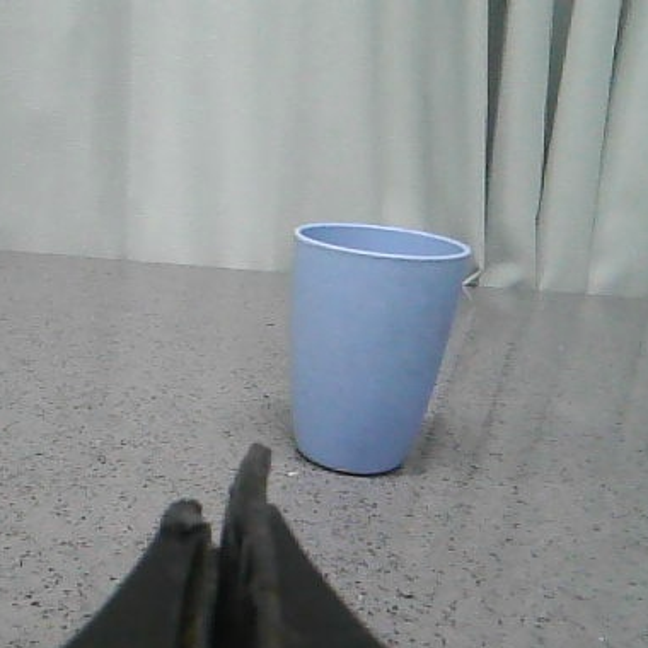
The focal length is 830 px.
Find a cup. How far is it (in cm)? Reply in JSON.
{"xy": [376, 294], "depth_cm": 34.4}
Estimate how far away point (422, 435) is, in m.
0.441
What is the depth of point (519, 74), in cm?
74.0
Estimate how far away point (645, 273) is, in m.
0.820
